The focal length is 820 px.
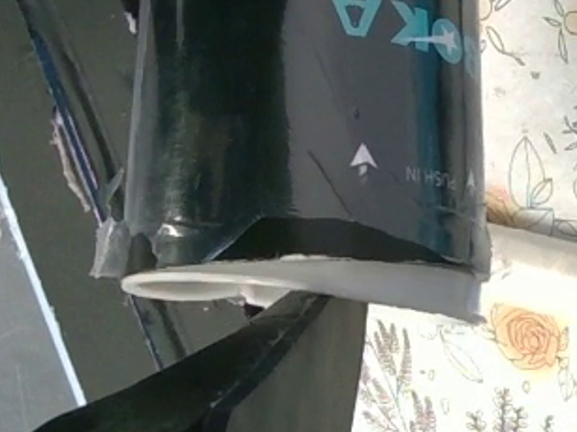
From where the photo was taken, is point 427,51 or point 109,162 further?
point 109,162

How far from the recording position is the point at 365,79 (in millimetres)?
133

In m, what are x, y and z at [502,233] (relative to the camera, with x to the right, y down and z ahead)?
(0.074, 0.007, 0.275)

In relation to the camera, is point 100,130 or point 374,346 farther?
point 100,130

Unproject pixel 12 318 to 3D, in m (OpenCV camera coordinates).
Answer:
(-0.139, 0.053, 0.476)

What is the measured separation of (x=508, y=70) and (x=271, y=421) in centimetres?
21.6

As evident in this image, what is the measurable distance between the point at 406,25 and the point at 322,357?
0.058 meters

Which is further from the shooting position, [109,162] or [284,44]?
[109,162]

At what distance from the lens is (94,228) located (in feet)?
1.392

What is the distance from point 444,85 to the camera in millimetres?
138

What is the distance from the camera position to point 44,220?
1.466 feet

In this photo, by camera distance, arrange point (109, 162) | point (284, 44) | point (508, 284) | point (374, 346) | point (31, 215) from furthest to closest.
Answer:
point (31, 215) → point (109, 162) → point (374, 346) → point (508, 284) → point (284, 44)

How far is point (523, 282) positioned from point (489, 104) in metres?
0.067

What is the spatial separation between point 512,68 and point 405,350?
4.76 inches

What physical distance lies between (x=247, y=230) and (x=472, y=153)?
0.042 m

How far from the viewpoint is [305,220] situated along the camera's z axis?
0.422ft

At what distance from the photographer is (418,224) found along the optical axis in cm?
13.0

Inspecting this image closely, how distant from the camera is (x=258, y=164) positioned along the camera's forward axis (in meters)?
0.132

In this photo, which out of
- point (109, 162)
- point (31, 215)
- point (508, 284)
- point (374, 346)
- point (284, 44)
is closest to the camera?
point (284, 44)

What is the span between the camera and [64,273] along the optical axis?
1.457 feet

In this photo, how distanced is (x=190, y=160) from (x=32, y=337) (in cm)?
35.7

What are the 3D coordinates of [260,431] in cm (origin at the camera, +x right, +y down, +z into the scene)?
(-0.2, 2.3, 9.0)

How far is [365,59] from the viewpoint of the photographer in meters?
0.134
